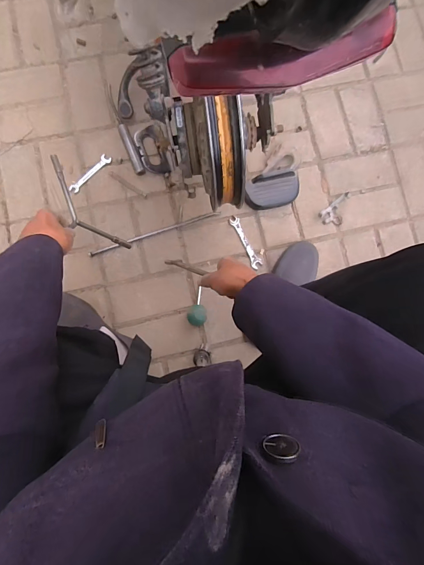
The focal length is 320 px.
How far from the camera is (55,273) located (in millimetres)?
404

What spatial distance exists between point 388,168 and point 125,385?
878 mm

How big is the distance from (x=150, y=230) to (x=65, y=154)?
0.979 ft

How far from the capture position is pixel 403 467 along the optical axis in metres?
0.191

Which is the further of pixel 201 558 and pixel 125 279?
pixel 125 279

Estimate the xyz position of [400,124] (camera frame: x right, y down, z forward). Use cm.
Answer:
(52.3, -44.0, 88.2)

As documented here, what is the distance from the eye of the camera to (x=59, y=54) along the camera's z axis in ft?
2.745

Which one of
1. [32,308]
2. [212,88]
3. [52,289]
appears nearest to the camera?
[212,88]

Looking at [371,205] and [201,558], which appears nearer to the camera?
[201,558]

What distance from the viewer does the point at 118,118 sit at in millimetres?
815

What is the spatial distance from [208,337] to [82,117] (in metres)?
0.662

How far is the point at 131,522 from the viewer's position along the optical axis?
0.510ft

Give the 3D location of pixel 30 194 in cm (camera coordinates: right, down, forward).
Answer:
(-45.9, -22.1, 78.3)

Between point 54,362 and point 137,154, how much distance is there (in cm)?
62.0

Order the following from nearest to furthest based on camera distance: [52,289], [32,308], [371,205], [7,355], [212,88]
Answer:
1. [212,88]
2. [7,355]
3. [32,308]
4. [52,289]
5. [371,205]

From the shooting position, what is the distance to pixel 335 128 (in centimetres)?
87.2

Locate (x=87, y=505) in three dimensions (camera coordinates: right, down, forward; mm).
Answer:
(-63, 111, 161)

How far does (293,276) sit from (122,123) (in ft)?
1.930

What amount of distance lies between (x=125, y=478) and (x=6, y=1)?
3.981ft

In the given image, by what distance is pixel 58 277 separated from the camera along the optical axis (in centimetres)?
41.2

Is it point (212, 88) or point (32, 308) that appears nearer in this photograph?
point (212, 88)

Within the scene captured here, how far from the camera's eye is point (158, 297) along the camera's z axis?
792mm

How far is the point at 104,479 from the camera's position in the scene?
17.2 centimetres
